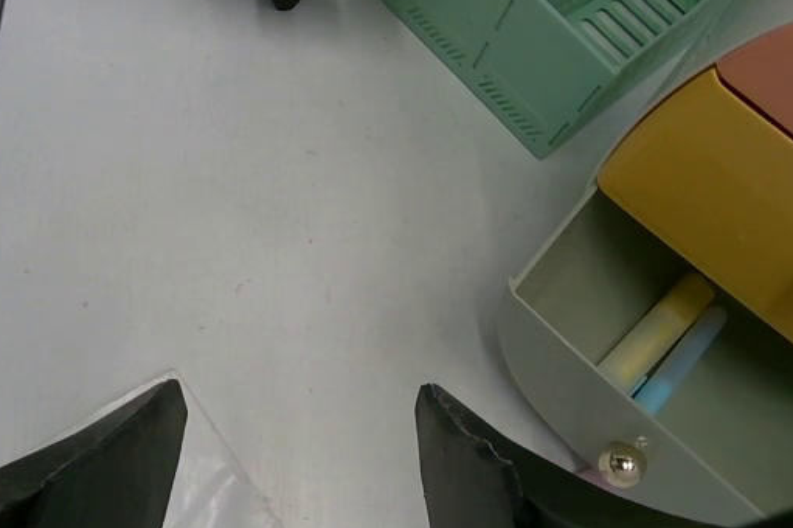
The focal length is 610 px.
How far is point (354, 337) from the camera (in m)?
0.37
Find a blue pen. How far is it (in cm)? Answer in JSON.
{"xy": [694, 342], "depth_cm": 36.6}
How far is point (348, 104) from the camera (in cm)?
42.8
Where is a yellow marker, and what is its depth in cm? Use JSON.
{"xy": [677, 311], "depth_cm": 37.3}
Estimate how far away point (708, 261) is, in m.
0.31
